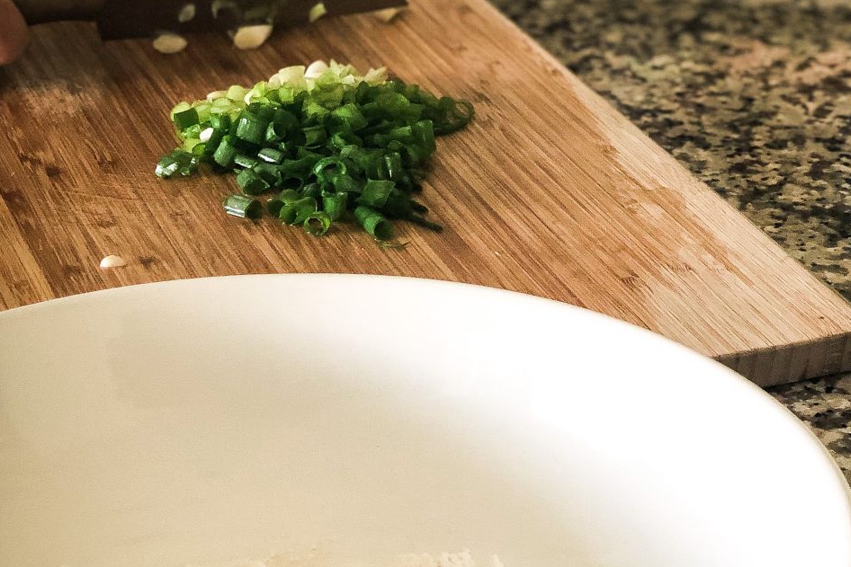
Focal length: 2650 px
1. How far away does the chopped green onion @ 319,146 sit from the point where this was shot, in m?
About 0.848 m.
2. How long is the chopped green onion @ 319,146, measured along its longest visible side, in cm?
About 9.5 cm.
